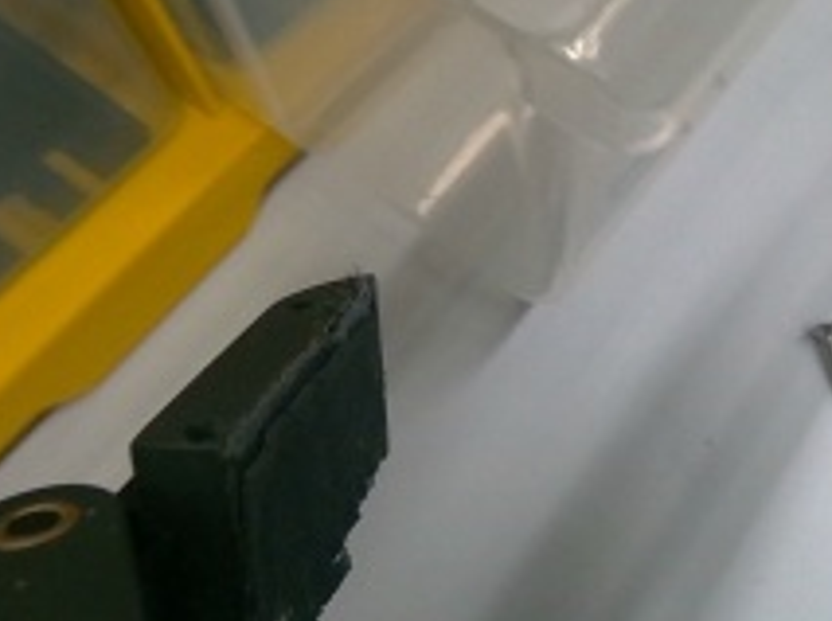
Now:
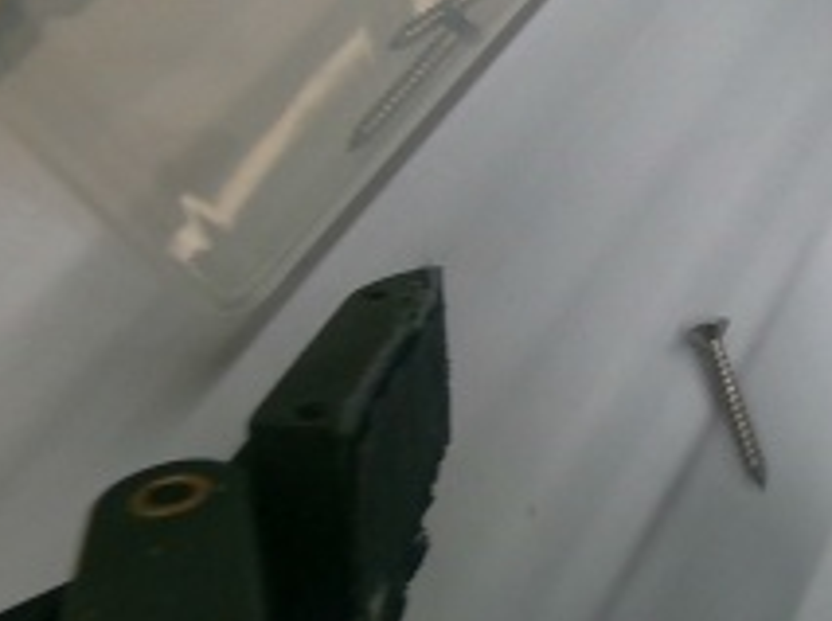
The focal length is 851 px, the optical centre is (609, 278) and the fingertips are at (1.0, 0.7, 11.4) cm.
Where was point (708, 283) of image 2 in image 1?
[822, 296]
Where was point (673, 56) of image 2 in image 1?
[798, 135]
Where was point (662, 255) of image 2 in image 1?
[791, 276]
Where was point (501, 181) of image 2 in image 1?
[682, 219]
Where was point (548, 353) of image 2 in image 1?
[718, 339]
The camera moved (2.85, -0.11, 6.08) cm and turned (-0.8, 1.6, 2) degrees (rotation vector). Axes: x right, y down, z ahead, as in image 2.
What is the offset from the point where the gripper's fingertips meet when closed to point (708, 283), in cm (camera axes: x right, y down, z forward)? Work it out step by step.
Same point in image 1: (822, 296)
Lens distortion: small
With the camera's turn undone = (822, 296) rotated by (0.8, -1.6, -2) degrees = (797, 277)
Parallax in x = 797 - 708 = 89 px
Pixels from centre = 797 - 609 = 188 px
Depth = (focal length * move right - pixels from centre * move ahead) / parallax = (851 * 2.85 - 188 * 6.08) / 89 = (2425.35 - 1143.04) / 89 = 1282.31 / 89 = 14.4 cm
Right of the camera = (x - centre x) * depth / focal length = (708 - 609) * 14.4 / 851 = 1.7 cm
Down from the camera = (y - centre y) * depth / focal length = (283 - 278) * 14.4 / 851 = 0.1 cm
Offset = (right, down, depth) - fingertips = (1.7, 0.1, 14.4) - (1.0, 0.7, 11.4) = (0.7, -0.6, 3.0) cm
Between the fingers? no
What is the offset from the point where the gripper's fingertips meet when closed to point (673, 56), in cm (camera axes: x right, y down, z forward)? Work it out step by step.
Same point in image 1: (798, 135)
Lens distortion: small
With the camera's turn undone = (798, 135) rotated by (0.8, -1.6, -2) degrees = (768, 118)
Parallax in x = 768 - 673 = 95 px
Pixels from centre = 768 - 609 = 159 px
Depth = (focal length * move right - pixels from centre * move ahead) / parallax = (851 * 2.85 - 159 * 6.08) / 95 = (2425.35 - 966.72) / 95 = 1458.63 / 95 = 15.4 cm
Right of the camera = (x - centre x) * depth / focal length = (673 - 609) * 15.4 / 851 = 1.2 cm
Down from the camera = (y - centre y) * depth / focal length = (56 - 278) * 15.4 / 851 = -4.0 cm
Offset = (right, down, depth) - fingertips = (1.2, -4.0, 15.4) - (1.0, 0.7, 11.4) = (0.2, -4.7, 4.0) cm
Between the fingers? no
